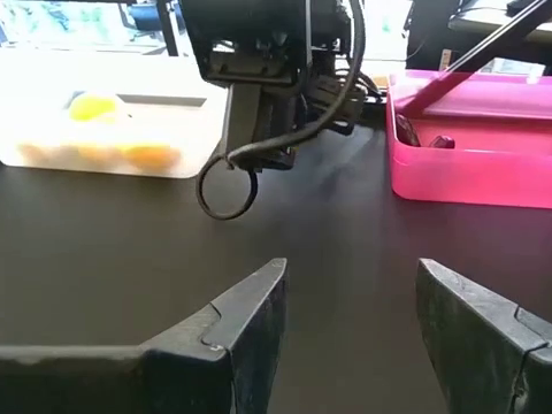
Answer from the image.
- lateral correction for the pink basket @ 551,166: Right by 195 millimetres
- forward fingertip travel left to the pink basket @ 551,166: 229 millimetres
